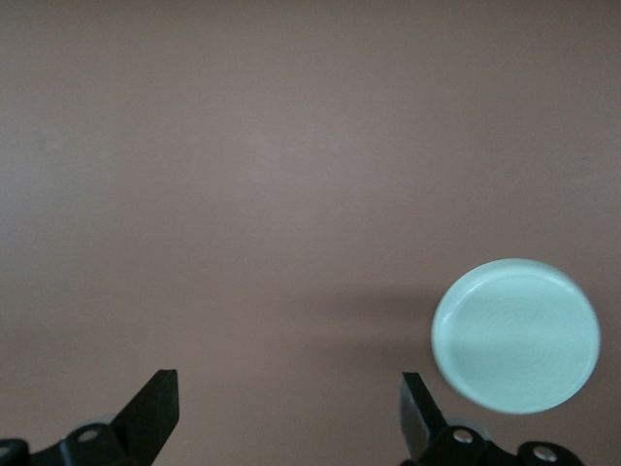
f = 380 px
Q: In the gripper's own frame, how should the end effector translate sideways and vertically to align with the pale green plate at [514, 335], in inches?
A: 9.2 in to the right and 2.7 in down.
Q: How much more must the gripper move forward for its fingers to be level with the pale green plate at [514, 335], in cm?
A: 24.7 cm.
